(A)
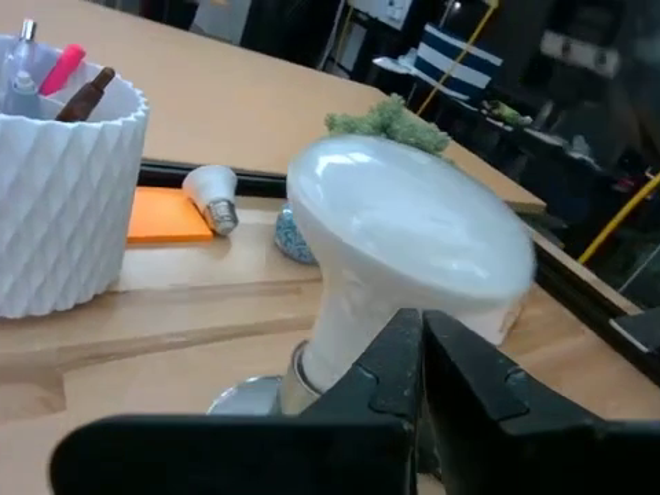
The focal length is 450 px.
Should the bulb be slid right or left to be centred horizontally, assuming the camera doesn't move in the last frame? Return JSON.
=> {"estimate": "right"}
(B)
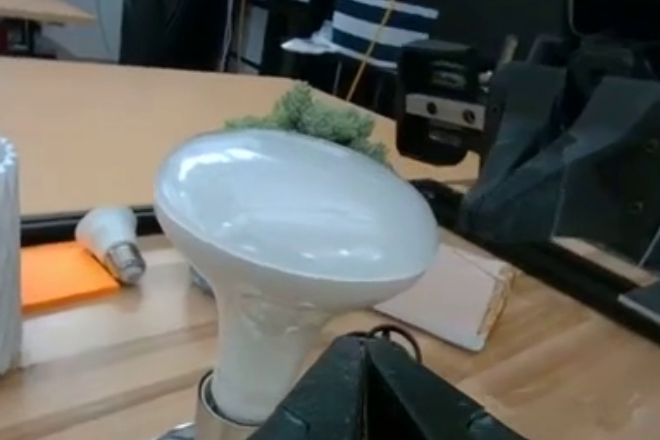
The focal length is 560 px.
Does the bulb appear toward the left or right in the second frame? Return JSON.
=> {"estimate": "left"}
